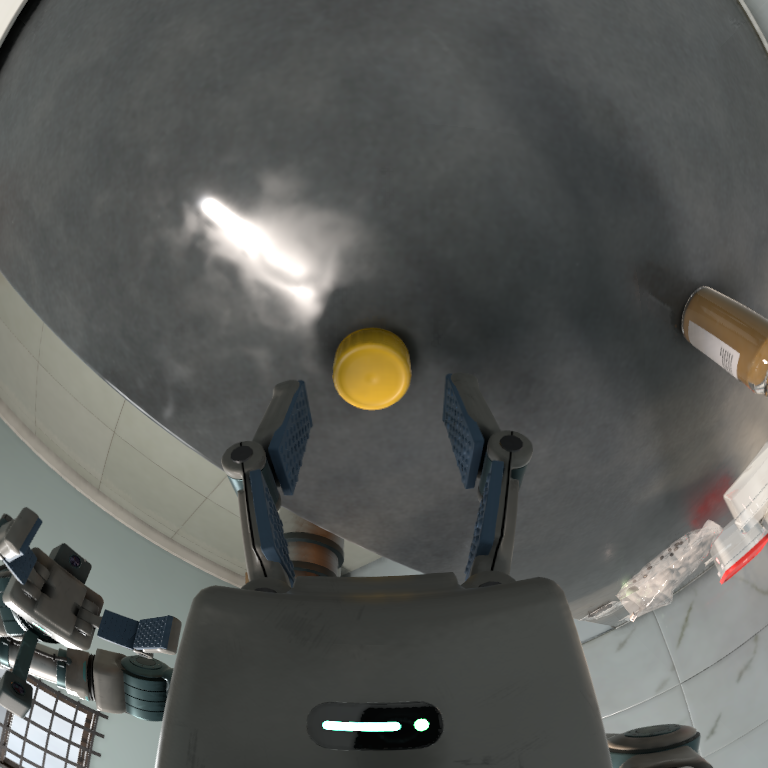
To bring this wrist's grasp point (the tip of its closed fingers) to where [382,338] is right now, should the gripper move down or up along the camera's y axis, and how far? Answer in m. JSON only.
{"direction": "up", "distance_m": 0.034}

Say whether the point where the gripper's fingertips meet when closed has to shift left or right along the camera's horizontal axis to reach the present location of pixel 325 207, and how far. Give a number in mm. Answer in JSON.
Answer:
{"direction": "left", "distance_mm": 23}

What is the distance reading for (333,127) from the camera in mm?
113

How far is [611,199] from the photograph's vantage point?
0.126 m

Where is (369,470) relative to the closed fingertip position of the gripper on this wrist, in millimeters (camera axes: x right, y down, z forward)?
(-7, 45, 82)

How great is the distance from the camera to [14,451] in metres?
1.126

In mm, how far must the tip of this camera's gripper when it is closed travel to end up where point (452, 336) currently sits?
63

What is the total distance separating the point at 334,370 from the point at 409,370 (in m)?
0.036

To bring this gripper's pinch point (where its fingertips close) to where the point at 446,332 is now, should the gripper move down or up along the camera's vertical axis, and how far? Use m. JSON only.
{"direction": "up", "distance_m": 0.039}

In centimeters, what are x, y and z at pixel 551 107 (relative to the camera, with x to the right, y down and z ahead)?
(7.9, -13.1, 10.4)

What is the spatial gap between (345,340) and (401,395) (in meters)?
0.039

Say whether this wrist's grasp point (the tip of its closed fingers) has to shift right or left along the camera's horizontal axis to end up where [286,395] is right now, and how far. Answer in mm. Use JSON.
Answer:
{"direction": "left", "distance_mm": 35}

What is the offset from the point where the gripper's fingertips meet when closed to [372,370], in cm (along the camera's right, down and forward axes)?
(-0.2, -1.9, 2.2)

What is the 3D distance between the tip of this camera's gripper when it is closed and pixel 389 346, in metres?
0.035

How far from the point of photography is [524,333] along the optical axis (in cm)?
16.8

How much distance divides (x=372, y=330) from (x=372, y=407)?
0.127 feet

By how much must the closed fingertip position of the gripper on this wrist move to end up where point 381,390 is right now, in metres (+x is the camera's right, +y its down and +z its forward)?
(0.002, -0.010, 0.027)

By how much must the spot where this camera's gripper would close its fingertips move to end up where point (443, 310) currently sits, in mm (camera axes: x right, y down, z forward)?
(33, -49, 25)

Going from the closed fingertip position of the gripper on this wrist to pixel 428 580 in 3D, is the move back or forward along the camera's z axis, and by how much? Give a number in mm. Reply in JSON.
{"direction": "back", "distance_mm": 81}

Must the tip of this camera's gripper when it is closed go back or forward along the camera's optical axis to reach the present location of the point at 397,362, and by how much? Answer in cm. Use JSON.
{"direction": "forward", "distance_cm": 2.0}
